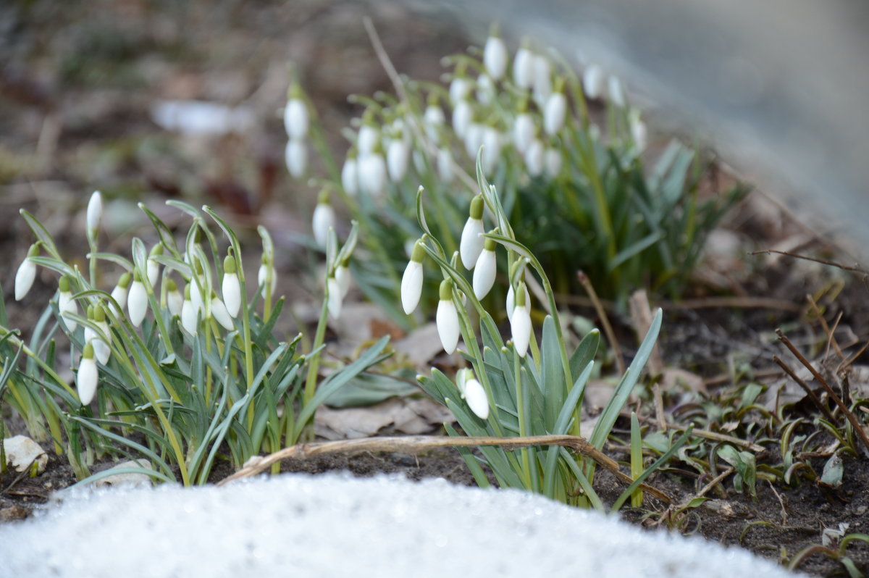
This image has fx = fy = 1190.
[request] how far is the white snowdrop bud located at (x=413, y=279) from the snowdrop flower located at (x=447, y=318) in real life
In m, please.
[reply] 0.019
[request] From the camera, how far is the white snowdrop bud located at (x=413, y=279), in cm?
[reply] 38.0
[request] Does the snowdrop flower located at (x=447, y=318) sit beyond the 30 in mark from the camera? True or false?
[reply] False.
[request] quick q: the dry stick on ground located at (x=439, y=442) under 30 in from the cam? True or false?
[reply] True.
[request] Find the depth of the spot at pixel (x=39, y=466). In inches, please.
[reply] 16.6
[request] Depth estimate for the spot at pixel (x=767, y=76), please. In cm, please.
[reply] 28.6
